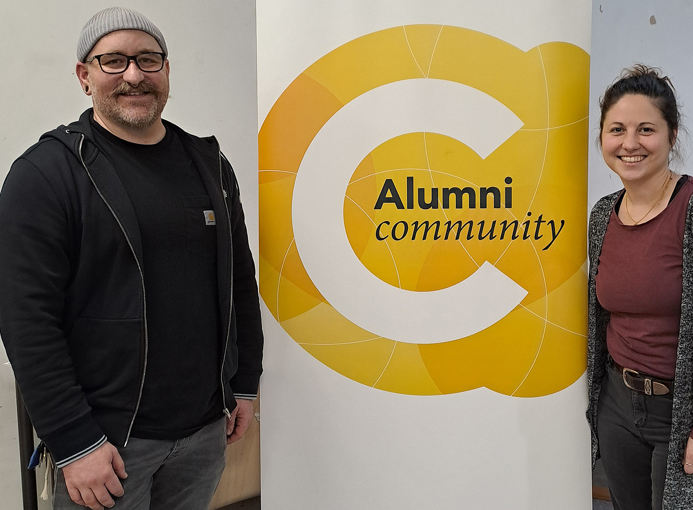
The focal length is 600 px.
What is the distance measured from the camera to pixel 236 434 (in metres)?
1.70

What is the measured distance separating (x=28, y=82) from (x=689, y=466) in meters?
2.31

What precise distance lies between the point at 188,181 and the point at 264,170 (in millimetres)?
308

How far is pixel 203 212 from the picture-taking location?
4.77 ft

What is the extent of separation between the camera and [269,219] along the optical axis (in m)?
1.73

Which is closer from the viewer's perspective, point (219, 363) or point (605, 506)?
point (219, 363)

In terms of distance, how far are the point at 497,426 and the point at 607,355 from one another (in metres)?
0.36

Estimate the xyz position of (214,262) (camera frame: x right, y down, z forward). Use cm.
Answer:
(-32, 2, 147)

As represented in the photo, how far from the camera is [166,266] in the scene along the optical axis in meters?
1.38

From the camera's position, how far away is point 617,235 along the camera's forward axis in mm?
1437

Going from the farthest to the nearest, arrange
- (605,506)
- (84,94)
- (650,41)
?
(650,41) > (605,506) > (84,94)

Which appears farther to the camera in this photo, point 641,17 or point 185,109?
point 641,17

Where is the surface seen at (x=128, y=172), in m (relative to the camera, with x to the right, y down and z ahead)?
(-0.49, -0.19, 1.37)

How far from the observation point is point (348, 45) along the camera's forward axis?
1646mm

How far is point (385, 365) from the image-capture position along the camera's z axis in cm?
170

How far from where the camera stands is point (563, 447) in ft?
5.42

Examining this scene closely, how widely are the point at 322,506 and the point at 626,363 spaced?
3.11 ft

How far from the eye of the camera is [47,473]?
139 centimetres

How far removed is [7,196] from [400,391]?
42.8 inches

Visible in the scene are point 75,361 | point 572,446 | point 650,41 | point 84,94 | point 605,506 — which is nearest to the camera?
point 75,361

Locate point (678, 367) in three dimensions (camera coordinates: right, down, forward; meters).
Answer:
(0.74, 0.25, 1.30)

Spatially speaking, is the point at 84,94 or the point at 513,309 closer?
the point at 513,309

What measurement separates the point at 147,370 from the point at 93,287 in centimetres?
22
